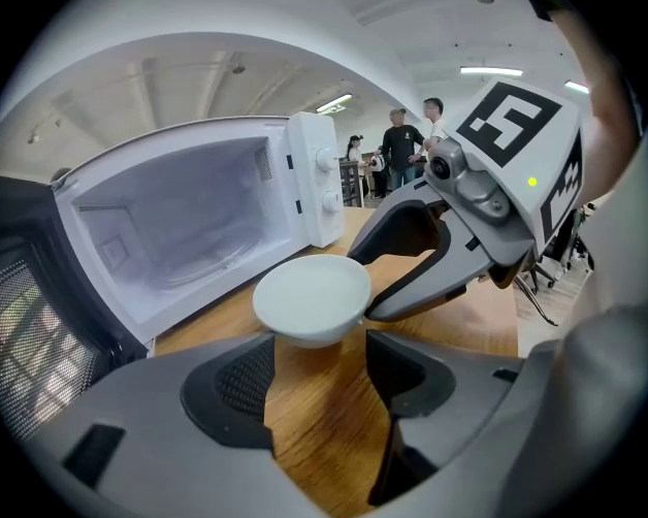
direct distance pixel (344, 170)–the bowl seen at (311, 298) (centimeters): 191.1
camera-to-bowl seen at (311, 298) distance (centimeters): 11.8
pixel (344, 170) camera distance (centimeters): 168.1
